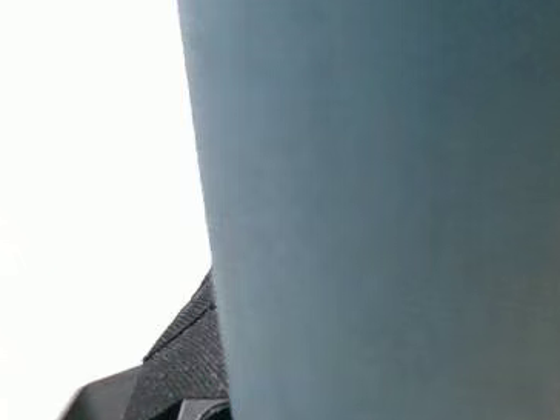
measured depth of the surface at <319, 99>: 1.9in
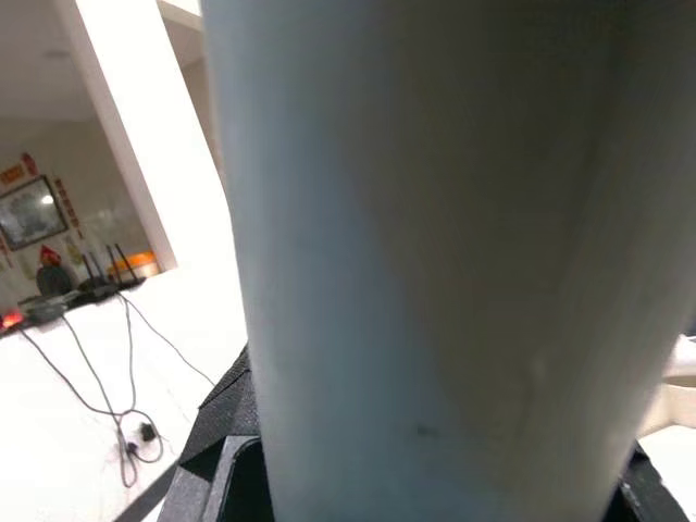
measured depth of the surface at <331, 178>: 1.9in
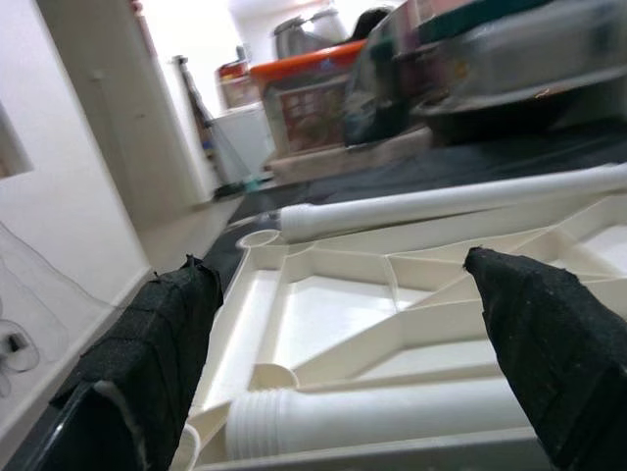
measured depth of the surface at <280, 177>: 46.4in
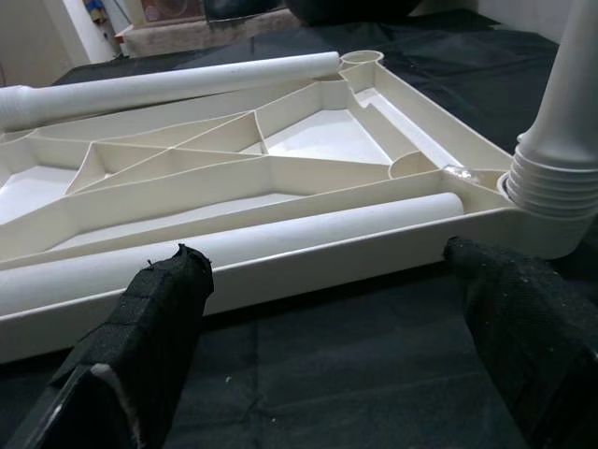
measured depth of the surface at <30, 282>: 7.5in
